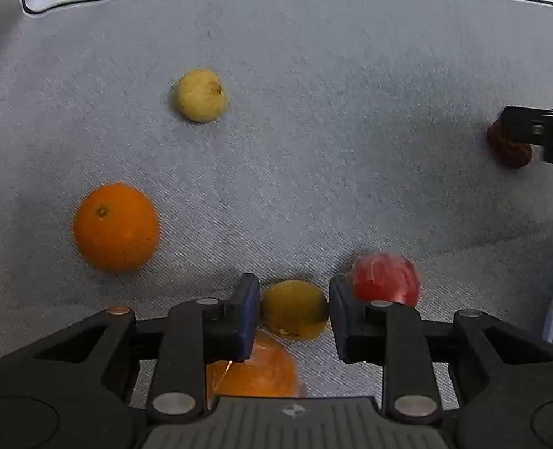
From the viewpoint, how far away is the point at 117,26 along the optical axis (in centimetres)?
23.1

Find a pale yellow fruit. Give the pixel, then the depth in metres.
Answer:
[199,95], 0.194 metres

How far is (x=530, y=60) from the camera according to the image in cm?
25.6

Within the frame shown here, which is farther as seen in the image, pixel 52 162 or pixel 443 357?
pixel 52 162

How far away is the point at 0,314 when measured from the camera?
168mm

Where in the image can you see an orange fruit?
(253, 371)

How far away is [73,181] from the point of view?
0.639 ft

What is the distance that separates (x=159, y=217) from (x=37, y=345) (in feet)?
0.400

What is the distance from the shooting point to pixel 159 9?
23.8cm

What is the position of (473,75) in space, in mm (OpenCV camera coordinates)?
(134, -100, 243)

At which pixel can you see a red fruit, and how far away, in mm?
[385,277], 169 mm

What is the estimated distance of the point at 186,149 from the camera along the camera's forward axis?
206 mm

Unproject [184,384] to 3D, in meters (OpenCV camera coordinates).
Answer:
(-0.017, 0.030, 0.071)

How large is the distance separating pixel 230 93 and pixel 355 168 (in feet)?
0.264

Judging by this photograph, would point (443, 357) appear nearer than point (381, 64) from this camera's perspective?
Yes

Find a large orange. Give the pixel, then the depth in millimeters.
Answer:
(116, 227), 161 millimeters

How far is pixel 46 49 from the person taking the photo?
0.720 feet

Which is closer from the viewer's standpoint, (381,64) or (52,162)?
(52,162)

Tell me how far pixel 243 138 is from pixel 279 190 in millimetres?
35

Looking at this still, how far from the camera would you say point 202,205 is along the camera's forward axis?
197 millimetres

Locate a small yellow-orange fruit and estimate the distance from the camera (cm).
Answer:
(293, 309), 14.6 cm

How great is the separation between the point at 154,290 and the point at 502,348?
147 mm
